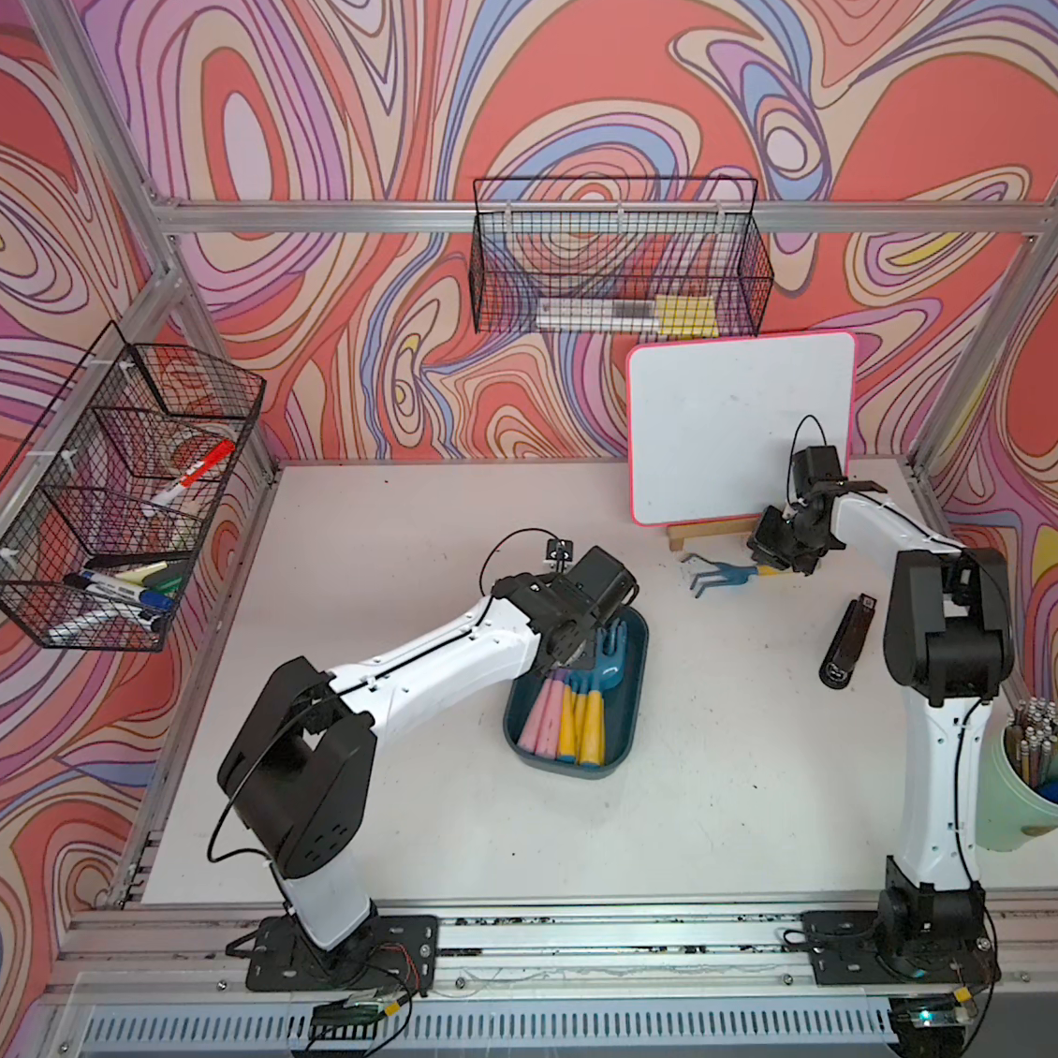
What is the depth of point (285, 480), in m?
1.221
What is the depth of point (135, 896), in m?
0.810
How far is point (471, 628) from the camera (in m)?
0.560
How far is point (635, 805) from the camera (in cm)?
85.9
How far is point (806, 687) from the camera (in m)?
0.952
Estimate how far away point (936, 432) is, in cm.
119.8
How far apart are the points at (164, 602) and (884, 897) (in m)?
0.775
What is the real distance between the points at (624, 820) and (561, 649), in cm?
34.2
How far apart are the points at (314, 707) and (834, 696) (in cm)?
71.9
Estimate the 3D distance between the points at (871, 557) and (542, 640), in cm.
38.2
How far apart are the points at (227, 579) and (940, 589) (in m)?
1.027
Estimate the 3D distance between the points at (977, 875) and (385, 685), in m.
0.585
